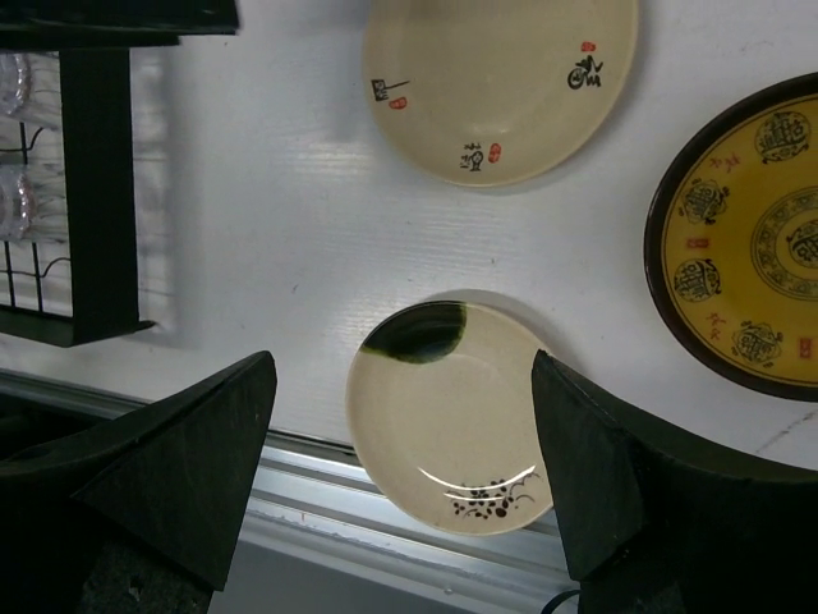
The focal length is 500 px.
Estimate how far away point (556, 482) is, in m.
0.121
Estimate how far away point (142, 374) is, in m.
0.435
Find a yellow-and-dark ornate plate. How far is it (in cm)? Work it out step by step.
Pixel: (731, 233)
Endpoints: (731, 108), (731, 379)
Size in pixels = 379 − 108 = 271 px
Real size ≈ 13.2 cm
Depth = focal length × real size / size in pixels = 500 × 13.2 / 271 = 24.4 cm
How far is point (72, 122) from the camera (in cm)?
32.4
